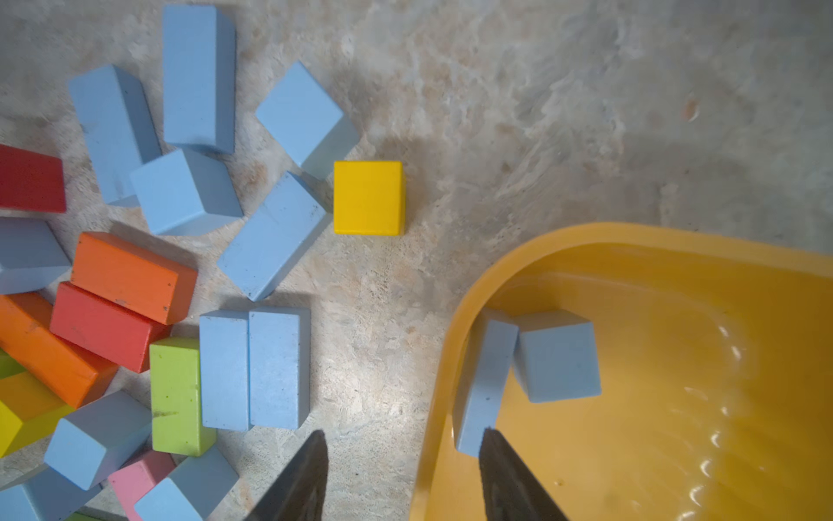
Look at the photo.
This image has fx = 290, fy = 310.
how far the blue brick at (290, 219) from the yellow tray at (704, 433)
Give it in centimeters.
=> Estimated: 23.6 cm.
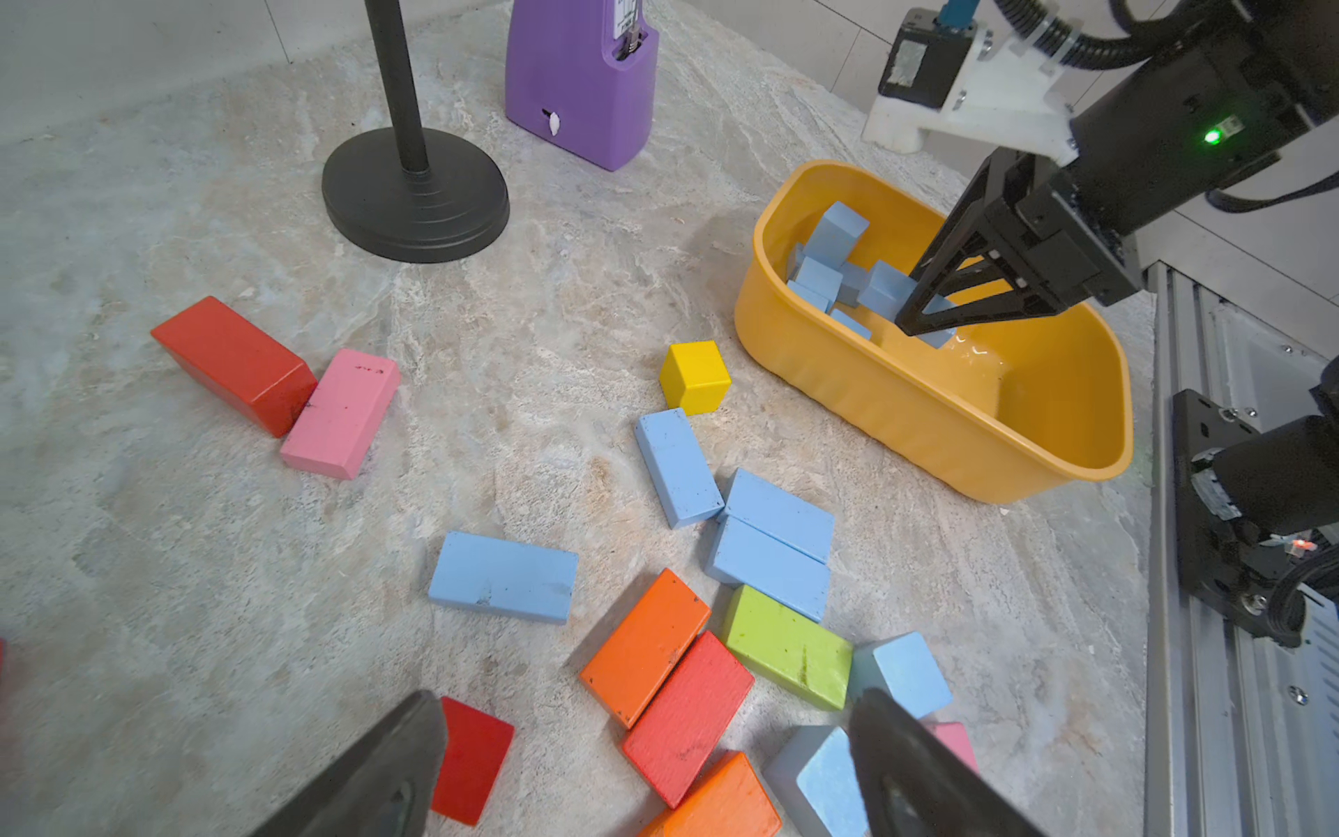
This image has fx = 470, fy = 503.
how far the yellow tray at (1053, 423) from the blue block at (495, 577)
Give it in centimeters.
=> Estimated: 34.5 cm.
